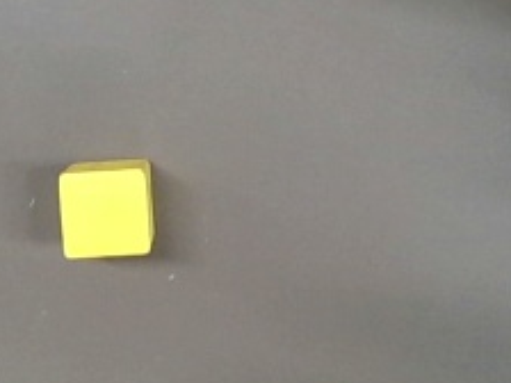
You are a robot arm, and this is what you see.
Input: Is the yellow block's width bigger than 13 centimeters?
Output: no
